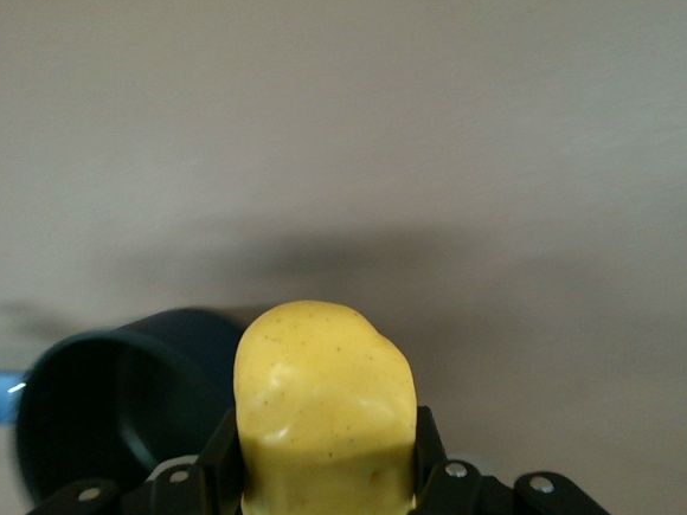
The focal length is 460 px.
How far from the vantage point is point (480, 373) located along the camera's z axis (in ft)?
0.956

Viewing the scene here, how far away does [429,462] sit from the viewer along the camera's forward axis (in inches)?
4.74

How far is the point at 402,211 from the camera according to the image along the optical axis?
29.2 centimetres

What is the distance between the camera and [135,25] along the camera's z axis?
325 mm

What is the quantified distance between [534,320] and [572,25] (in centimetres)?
17.1

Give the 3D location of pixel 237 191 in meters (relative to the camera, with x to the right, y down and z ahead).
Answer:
(-0.073, -0.046, 0.320)

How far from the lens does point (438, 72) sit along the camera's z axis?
10.81 inches

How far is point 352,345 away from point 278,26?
0.799ft

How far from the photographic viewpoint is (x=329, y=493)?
0.407ft

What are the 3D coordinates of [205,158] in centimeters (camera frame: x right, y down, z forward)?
(-9.6, -7.0, 32.4)

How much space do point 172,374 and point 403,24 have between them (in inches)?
11.77

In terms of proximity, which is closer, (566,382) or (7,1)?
(566,382)

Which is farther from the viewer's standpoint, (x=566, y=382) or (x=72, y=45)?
(x=72, y=45)

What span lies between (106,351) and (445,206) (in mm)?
271

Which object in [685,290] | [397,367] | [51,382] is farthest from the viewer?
[51,382]

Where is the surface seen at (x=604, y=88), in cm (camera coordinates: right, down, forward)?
(14.7, -9.5, 25.1)

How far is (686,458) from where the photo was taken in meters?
0.264

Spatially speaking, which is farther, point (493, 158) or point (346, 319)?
point (493, 158)

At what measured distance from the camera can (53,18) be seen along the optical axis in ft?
1.123

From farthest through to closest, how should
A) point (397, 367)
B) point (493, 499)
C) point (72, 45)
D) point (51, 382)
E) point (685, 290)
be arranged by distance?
point (72, 45) > point (51, 382) > point (685, 290) > point (397, 367) > point (493, 499)

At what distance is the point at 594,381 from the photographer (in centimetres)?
27.3

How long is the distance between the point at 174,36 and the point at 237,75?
2.16 inches

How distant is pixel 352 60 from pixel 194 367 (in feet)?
0.680
